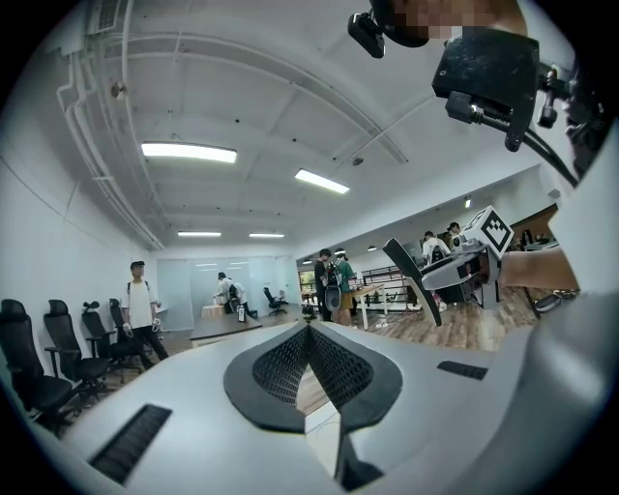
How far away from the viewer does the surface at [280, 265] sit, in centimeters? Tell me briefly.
The surface at [280, 265] sits 643.4 centimeters from the camera.

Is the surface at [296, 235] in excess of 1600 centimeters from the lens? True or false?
False

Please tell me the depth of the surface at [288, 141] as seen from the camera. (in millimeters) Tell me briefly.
In this image, the depth of the surface at [288, 141] is roughly 2450 millimeters.

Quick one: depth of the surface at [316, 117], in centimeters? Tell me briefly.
From the lens, the surface at [316, 117] is about 198.2 centimeters away.

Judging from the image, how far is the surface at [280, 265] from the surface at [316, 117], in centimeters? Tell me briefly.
The surface at [316, 117] lies at a distance from the surface at [280, 265] of about 551.8 centimeters.

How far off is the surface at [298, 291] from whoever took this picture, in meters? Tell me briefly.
The z-distance from the camera to the surface at [298, 291] is 6.062 meters.

